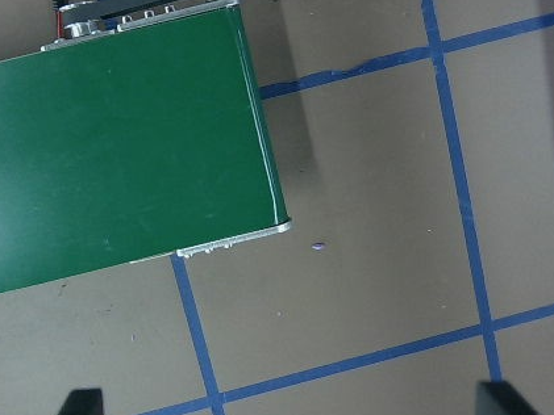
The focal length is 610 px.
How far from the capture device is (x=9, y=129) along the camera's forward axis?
0.39 meters

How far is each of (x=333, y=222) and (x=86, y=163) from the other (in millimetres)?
205

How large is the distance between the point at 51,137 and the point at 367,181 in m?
0.25

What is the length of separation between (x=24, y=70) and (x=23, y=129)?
39 millimetres

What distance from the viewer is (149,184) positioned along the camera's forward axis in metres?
0.40

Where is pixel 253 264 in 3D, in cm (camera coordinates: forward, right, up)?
(50.0, -2.0, -4.6)

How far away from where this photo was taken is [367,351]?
0.53 meters

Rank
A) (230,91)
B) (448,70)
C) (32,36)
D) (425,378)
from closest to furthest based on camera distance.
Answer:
(230,91) → (32,36) → (448,70) → (425,378)

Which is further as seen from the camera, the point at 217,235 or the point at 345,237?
the point at 345,237

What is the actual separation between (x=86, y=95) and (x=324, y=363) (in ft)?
0.97

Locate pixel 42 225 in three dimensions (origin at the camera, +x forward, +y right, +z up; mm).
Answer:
(401, -157, -12)

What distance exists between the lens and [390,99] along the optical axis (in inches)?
19.01

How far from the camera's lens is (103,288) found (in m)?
0.49

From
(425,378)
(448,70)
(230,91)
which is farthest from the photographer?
(425,378)

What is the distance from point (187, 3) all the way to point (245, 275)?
0.22 m

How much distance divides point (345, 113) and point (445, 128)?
0.08 meters

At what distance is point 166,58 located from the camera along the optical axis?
1.274 ft

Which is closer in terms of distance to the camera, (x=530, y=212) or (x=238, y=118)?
(x=238, y=118)

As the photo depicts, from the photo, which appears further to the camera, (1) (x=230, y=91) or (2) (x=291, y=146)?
(2) (x=291, y=146)

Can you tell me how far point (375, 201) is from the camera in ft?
1.64

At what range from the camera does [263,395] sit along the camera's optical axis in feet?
1.73

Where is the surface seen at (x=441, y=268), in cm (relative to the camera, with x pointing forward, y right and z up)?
(52.1, 13.7, -5.1)

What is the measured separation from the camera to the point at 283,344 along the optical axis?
0.52m
